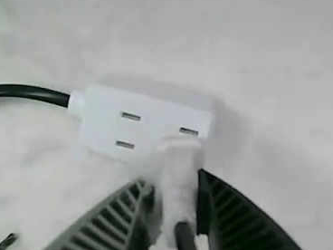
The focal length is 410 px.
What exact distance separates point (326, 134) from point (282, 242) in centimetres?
8.5

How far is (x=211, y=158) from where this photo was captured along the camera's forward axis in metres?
0.178

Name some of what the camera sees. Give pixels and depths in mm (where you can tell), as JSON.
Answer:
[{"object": "white socket block", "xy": [117, 123], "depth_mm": 168}, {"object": "white plug", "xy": [177, 159]}]

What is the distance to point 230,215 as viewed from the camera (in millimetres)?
110

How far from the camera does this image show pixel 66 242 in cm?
9.8

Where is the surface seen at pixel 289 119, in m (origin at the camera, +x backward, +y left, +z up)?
(-0.167, -0.050, 0.002)

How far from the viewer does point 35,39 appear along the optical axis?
159 mm

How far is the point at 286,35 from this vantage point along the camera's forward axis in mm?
151

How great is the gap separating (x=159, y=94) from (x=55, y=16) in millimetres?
49

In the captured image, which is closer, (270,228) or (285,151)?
(270,228)

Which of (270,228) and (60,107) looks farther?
(60,107)

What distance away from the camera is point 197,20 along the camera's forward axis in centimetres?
15.1

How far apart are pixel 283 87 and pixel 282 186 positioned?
0.047 meters

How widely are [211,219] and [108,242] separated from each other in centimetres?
2.9

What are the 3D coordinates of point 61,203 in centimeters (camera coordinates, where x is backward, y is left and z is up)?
(-19.4, 4.8, -3.6)

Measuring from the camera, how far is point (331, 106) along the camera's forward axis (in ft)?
0.535

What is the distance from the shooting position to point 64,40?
158 mm

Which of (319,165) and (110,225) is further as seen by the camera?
(319,165)
